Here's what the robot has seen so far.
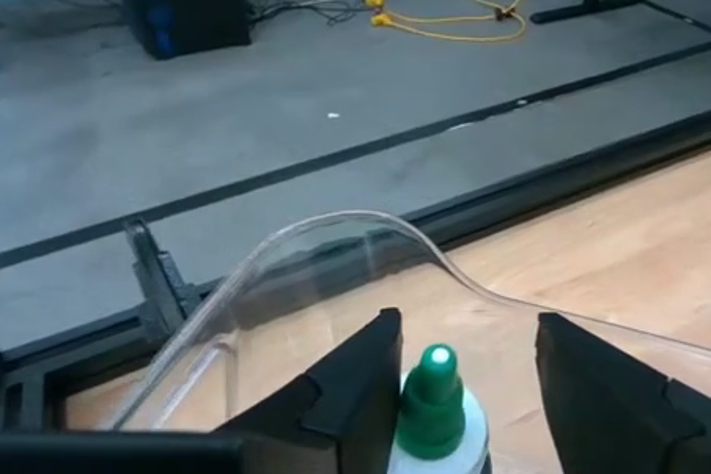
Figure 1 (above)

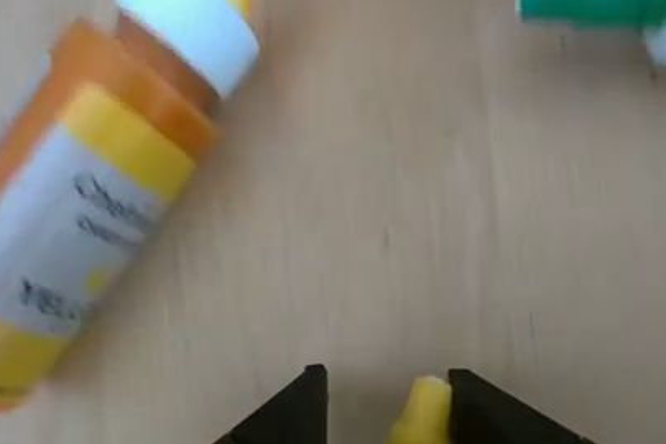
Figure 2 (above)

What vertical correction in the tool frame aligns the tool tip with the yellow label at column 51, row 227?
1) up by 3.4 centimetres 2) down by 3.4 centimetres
1
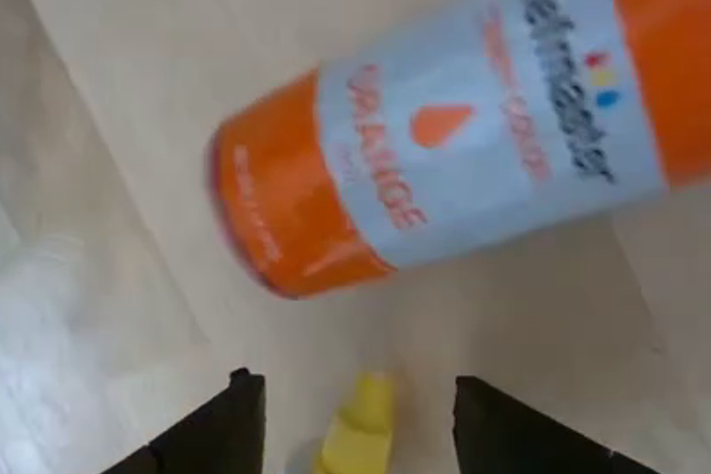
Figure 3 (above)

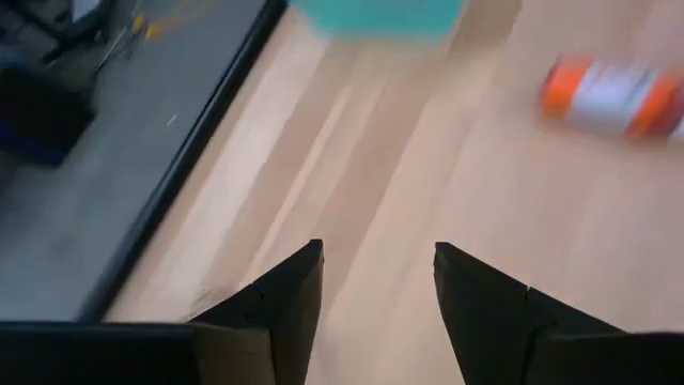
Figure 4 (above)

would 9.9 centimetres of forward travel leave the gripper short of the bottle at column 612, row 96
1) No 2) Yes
2
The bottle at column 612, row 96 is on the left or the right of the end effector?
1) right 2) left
1
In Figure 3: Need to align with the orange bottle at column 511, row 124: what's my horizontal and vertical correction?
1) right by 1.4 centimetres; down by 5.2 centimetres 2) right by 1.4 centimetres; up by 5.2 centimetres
2
